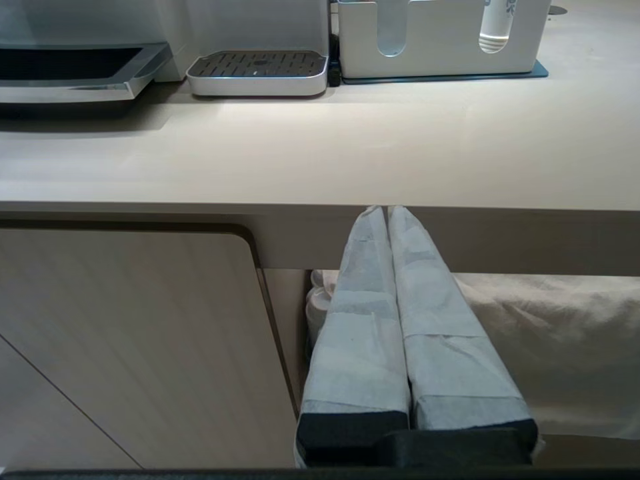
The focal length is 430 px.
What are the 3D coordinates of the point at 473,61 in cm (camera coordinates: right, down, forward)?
(21.5, -25.1, 59.8)

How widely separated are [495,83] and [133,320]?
1.953 feet

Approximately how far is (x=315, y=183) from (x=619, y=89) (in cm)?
45.5

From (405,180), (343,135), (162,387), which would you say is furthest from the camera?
(162,387)

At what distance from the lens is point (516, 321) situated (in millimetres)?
714

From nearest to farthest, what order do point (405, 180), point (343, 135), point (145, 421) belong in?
point (405, 180), point (343, 135), point (145, 421)

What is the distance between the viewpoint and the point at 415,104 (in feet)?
1.855

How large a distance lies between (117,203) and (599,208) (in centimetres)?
47.4

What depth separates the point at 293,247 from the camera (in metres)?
0.481

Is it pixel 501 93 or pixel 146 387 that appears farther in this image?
pixel 146 387

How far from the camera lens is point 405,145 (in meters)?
0.494

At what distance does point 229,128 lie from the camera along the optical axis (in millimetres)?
549

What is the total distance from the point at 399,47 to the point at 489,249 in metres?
0.315

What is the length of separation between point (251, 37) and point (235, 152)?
235 mm

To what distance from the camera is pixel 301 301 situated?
2.497 feet

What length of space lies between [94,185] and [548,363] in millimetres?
738

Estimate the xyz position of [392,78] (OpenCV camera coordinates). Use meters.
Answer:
(0.104, -0.232, 0.620)

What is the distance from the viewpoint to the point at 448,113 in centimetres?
54.6

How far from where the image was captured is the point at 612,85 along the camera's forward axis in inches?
22.68

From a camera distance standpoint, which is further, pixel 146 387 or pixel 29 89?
pixel 146 387

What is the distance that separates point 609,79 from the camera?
0.590 m

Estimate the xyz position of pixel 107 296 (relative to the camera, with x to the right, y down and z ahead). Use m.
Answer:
(-0.267, 0.071, 0.564)

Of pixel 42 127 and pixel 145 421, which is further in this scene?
pixel 145 421
